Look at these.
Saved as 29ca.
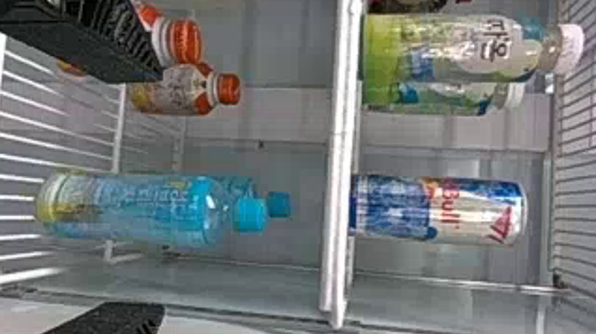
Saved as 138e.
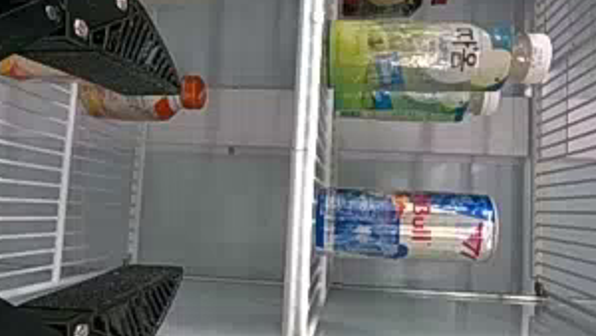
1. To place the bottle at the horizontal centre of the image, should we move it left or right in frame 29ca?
right
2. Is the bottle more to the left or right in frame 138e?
right
